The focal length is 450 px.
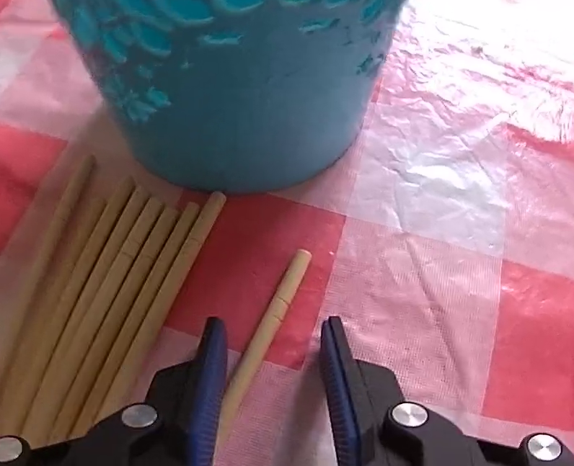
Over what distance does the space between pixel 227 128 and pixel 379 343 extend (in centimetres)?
7.9

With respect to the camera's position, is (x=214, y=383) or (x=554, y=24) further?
(x=554, y=24)

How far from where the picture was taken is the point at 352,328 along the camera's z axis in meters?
0.135

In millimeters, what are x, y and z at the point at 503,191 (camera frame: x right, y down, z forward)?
(85, -16, 159)

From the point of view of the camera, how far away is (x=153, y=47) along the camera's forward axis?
9.2cm

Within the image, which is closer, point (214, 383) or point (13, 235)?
point (214, 383)

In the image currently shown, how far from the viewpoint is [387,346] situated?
0.133 metres

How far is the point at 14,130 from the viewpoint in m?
0.167

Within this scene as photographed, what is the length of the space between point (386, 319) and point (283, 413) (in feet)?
0.144

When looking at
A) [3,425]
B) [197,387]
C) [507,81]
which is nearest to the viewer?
[197,387]

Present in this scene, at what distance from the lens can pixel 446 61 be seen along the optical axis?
0.191m

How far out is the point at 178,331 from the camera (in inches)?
5.19

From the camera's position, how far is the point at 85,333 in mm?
129

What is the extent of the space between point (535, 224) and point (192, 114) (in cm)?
13.1

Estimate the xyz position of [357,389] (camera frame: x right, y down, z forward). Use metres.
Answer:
(0.015, 0.034, 0.090)

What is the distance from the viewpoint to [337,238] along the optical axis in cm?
14.9

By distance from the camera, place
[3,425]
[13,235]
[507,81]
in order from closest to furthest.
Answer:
[3,425] → [13,235] → [507,81]

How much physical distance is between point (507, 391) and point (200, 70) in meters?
0.132

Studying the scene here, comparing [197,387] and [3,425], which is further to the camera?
[3,425]

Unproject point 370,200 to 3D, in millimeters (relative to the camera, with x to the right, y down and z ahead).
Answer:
(30, -12, 156)

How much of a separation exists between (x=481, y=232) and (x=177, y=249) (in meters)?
0.108

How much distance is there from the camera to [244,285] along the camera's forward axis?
0.462ft

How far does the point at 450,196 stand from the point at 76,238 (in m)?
0.137
